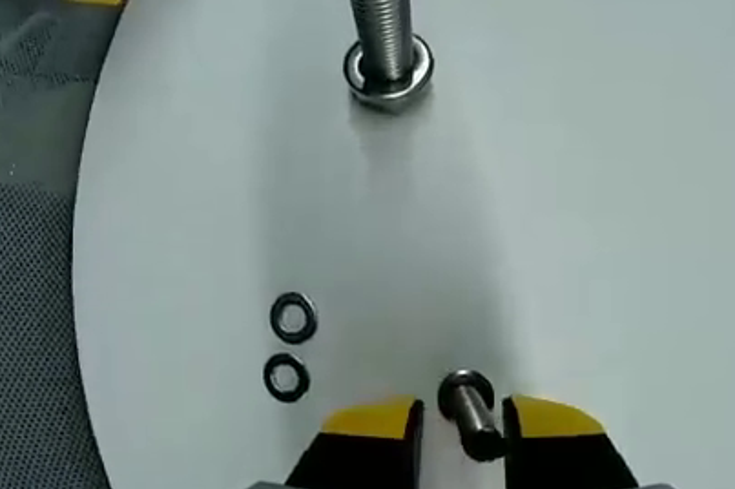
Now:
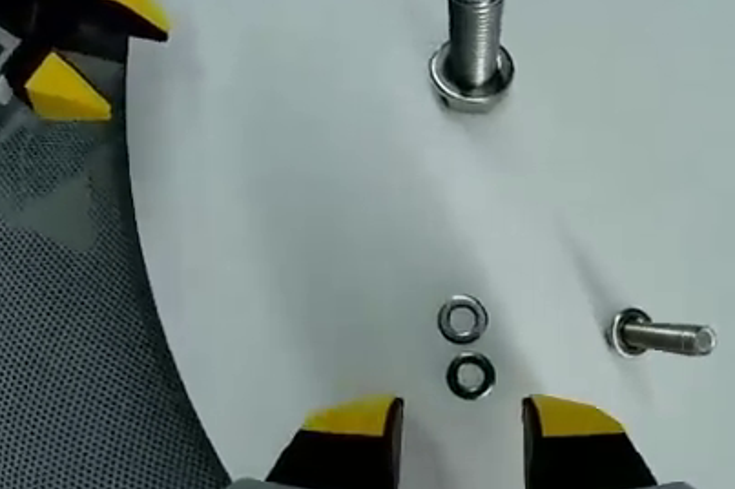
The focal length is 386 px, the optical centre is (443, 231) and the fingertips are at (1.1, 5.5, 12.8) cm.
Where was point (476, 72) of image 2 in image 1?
[381, 64]
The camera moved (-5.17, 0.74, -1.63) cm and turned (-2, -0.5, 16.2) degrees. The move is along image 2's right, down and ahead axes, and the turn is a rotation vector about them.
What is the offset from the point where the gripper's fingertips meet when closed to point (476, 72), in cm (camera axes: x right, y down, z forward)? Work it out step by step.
Match in image 1: (381, 64)
Lens distortion: small
Without the rotation = (381, 64) rotated by (2, 0.5, -16.2) degrees = (337, 72)
Disparity in x = 337 - 476 = -139 px
Pixels from centre = 337 - 443 = -106 px
Depth = (focal length * move right - pixels from centre * move ahead) / disparity = (386 * (-5.17) - (-106) * (-1.63)) / (-139) = (-1995.62 - 172.78) / (-139) = -2168.4 / (-139) = 15.6 cm
Right of the camera: about 1.4 cm
Down from the camera: about -6.9 cm
From the fingertips = (right, down, depth) - fingertips = (1.4, -6.9, 15.6) - (1.1, 5.5, 12.8) = (0.3, -12.4, 2.8) cm
Is that point where the fingertips would close? no
